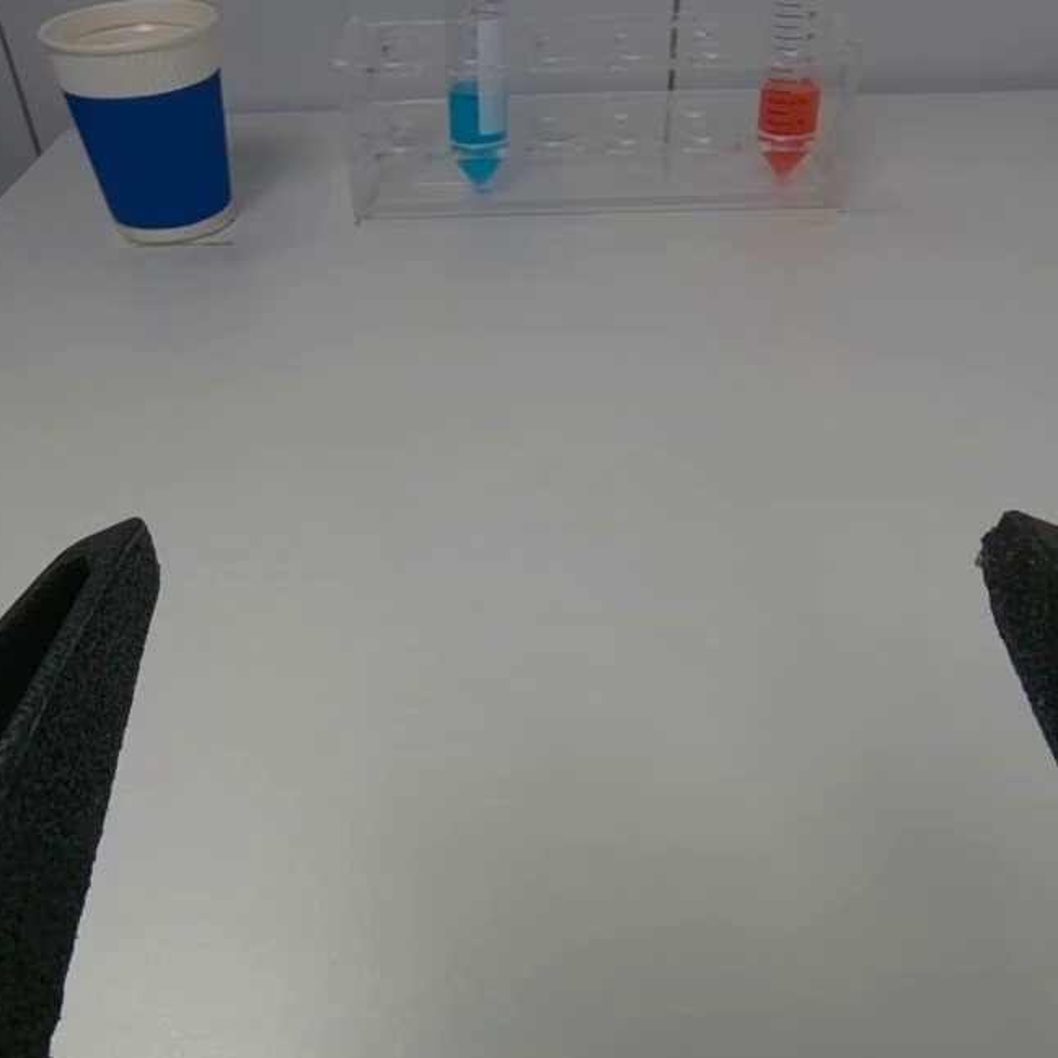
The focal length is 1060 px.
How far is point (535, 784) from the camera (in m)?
0.260
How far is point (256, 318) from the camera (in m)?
0.447
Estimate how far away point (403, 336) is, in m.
0.431
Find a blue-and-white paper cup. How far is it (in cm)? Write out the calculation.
Location: (152, 181)
Edge pixels: (77, 127), (224, 115)
Size in pixels = √((224 - 77)² + (127 - 115)²) = 147 px
Physical size ≈ 6.5 cm
Depth = focal length × physical size / size in pixels = 1060 × 6.5 / 147 = 46.9 cm
